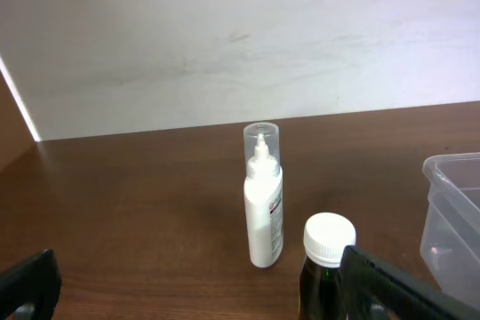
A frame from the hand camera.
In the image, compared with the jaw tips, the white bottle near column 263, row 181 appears higher.
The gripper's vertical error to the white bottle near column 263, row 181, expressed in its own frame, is 5.2 cm down.
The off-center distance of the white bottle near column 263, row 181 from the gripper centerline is 5.3 cm right.
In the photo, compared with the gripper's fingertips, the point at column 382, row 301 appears lower.
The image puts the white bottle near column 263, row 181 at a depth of 24.5 cm.
